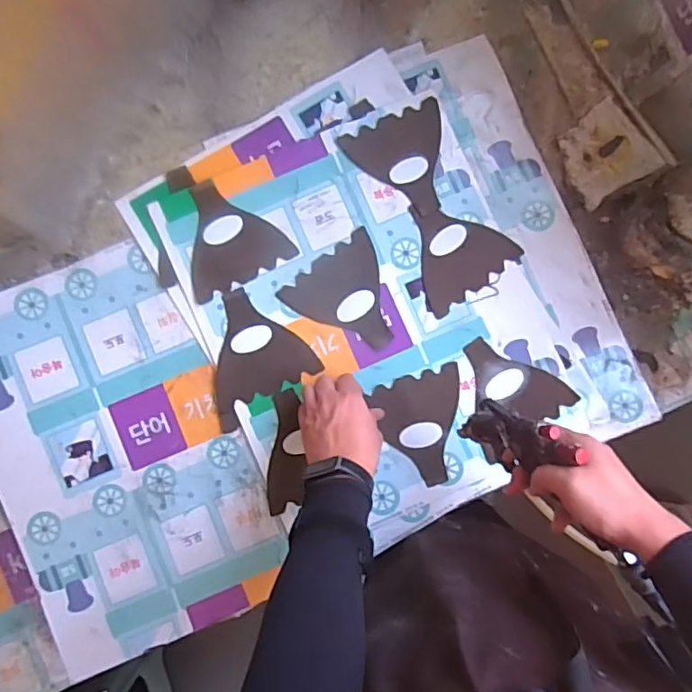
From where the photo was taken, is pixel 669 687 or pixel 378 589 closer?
pixel 669 687

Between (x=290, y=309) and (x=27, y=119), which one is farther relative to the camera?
(x=290, y=309)

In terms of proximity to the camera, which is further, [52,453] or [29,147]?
[52,453]

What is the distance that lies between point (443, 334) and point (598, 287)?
194mm

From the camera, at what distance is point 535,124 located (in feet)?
2.279

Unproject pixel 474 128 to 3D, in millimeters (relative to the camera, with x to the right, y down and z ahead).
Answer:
(157, -267, 690)

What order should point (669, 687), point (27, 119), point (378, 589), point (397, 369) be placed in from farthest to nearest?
point (397, 369) > point (378, 589) > point (27, 119) > point (669, 687)

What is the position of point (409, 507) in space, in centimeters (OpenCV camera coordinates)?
(7.4, 18.8, 65.6)

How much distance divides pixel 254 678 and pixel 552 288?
522 mm

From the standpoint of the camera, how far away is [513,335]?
67.3 cm

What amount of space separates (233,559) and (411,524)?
21.2 centimetres

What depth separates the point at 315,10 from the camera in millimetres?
703

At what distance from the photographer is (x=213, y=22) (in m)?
0.695

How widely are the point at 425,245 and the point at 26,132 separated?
0.428 meters

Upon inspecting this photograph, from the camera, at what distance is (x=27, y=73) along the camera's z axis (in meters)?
0.490

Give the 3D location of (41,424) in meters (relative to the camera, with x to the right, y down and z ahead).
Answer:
(-0.363, 0.094, 0.672)

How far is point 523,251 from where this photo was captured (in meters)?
0.678

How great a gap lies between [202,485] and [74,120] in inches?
16.49

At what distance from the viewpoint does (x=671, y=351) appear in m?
0.669

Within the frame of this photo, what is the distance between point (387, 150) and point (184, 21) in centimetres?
27.9

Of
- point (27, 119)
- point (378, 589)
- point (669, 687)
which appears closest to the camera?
point (669, 687)

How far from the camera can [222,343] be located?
66.8 cm

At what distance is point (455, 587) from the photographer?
1.668ft
